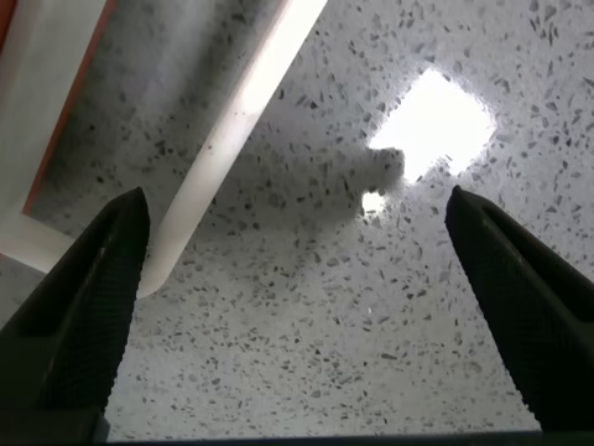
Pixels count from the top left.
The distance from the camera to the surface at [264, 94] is one hundred six millimetres.
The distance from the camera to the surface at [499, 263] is one hundred millimetres.
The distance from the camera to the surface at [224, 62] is one hundred thirty-four millimetres.
